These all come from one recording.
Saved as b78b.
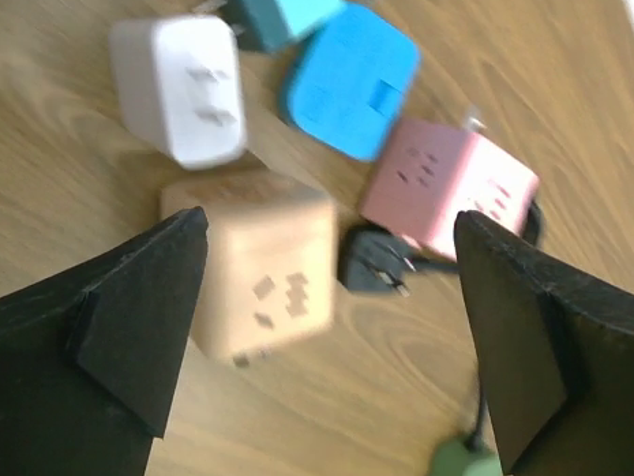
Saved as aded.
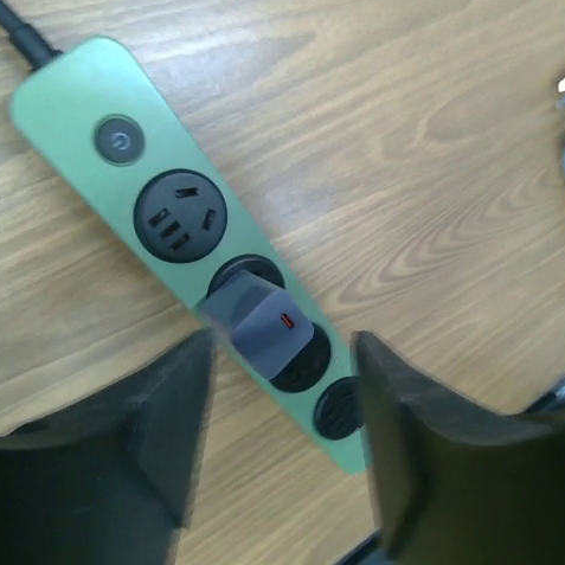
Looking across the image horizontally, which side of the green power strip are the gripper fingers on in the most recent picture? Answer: Right.
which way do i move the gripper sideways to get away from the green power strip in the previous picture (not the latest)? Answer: Left.
